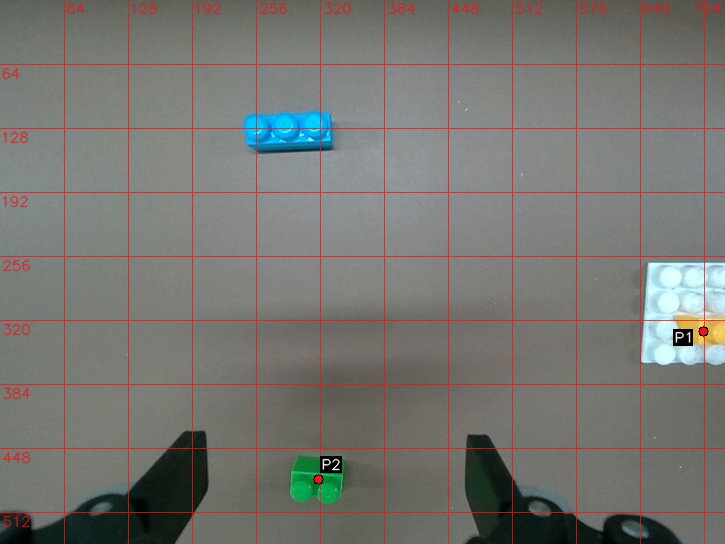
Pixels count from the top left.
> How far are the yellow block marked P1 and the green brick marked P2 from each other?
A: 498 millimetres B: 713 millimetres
A: 498 millimetres
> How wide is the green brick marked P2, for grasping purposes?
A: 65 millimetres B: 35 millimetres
A: 65 millimetres
